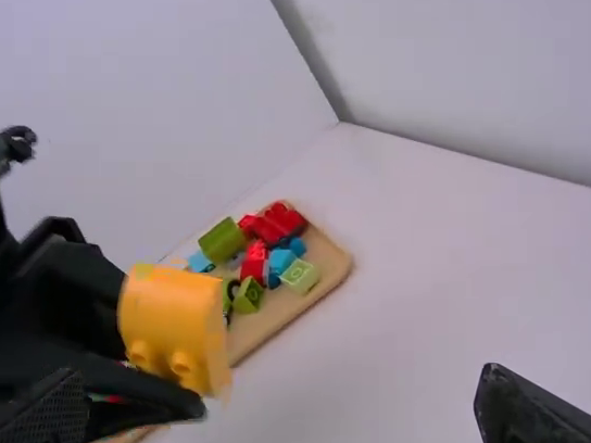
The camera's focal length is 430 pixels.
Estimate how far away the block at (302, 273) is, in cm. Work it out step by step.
Real size ~ 3.5 cm
Edge pixels: (291, 287), (312, 264)
Apparent size = sqrt((312 - 291)**2 + (287 - 264)**2) = 31 px
Distance = focal length * real size / apparent size = 430 * 3.5 / 31 = 48.5 cm
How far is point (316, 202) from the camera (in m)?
0.639
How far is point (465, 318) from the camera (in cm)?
34.8
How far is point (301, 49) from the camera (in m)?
0.834
